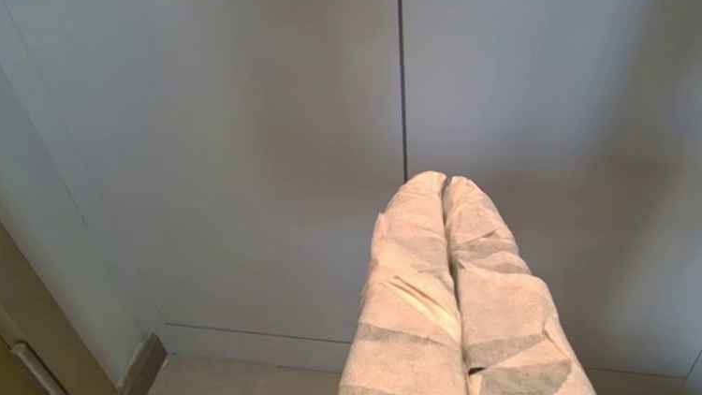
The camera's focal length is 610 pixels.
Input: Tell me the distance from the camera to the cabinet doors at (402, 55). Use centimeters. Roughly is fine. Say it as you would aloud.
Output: Sixty-eight centimetres.
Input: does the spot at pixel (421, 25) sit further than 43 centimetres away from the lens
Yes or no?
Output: Yes.
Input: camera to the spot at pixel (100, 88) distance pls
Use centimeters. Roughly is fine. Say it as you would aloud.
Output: Seventy-eight centimetres.
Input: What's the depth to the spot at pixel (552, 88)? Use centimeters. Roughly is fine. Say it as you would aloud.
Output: Sixty-seven centimetres.
